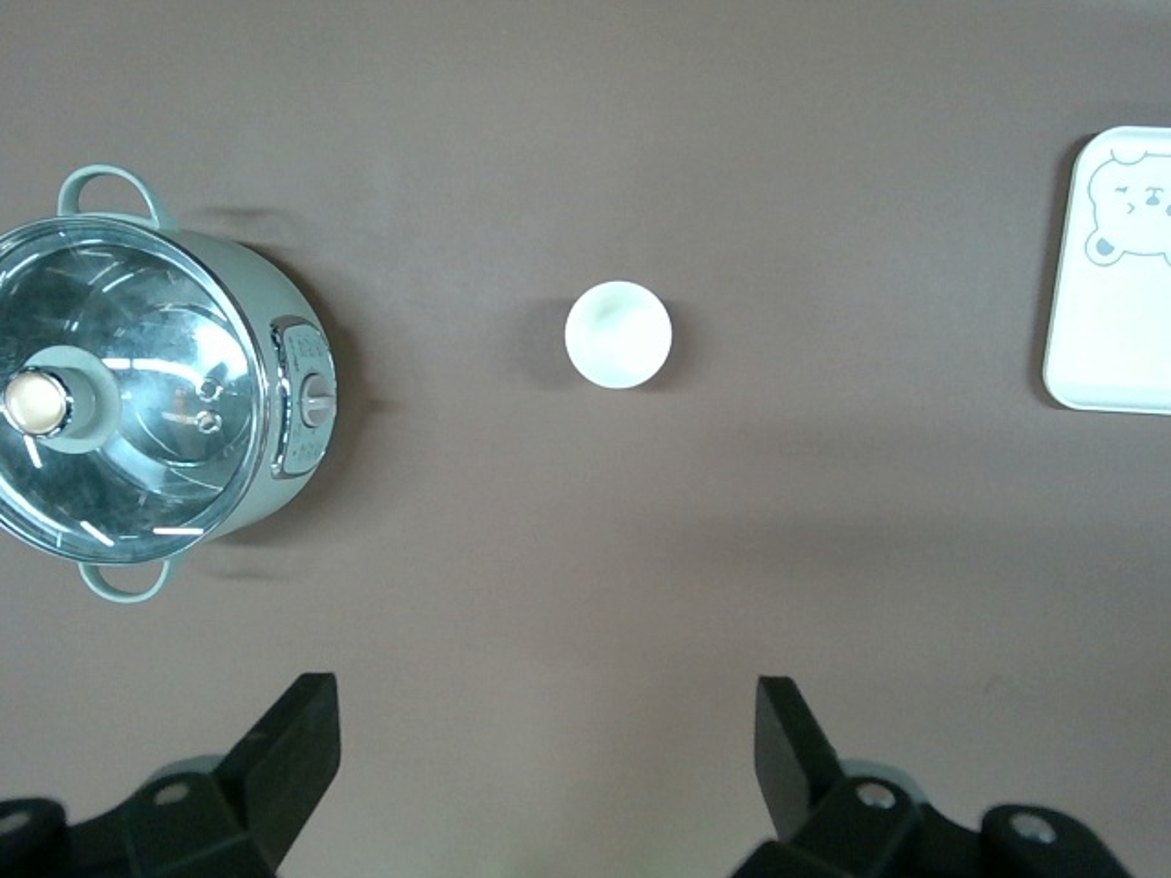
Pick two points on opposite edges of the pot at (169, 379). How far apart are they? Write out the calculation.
Physical size ≈ 26.2 cm
Edge pixels: (25, 541), (235, 243)
Apparent size = √((235 − 25)² + (541 − 243)²) = 365 px
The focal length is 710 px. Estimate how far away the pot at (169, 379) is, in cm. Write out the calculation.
Distance from the camera = focal length × physical size / apparent size = 710 × 26.2 / 365 = 51.0 cm
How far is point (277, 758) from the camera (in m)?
0.121
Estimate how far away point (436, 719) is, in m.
0.657
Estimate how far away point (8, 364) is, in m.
0.502
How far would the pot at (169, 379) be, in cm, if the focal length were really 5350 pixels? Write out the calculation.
Distance from the camera = focal length × physical size / apparent size = 5350 × 26.2 / 365 = 384.0 cm
